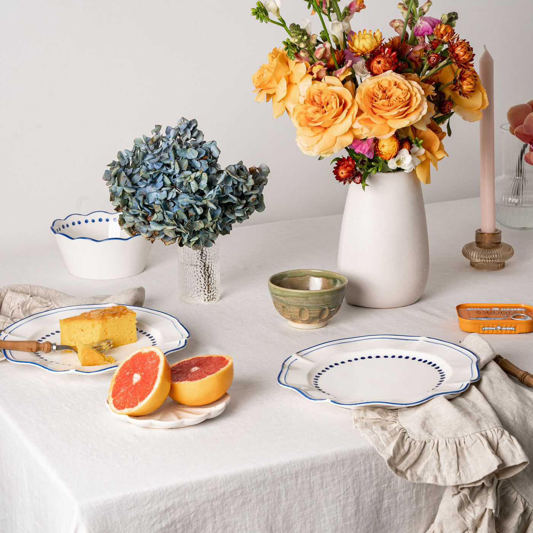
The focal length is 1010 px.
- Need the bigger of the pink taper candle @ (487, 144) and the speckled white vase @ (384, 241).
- Regardless of how they appear in the image, the bigger of the pink taper candle @ (487, 144) and the speckled white vase @ (384, 241) is the pink taper candle.
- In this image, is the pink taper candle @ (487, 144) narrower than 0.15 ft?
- yes
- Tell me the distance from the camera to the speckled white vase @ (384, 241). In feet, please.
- Judging by eye, the speckled white vase @ (384, 241) is 4.9 ft from the camera.
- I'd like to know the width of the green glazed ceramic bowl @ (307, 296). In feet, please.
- The true width of the green glazed ceramic bowl @ (307, 296) is 0.3 ft.
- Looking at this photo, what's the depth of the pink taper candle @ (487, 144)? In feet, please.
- Measured from the camera, the pink taper candle @ (487, 144) is 5.3 ft away.
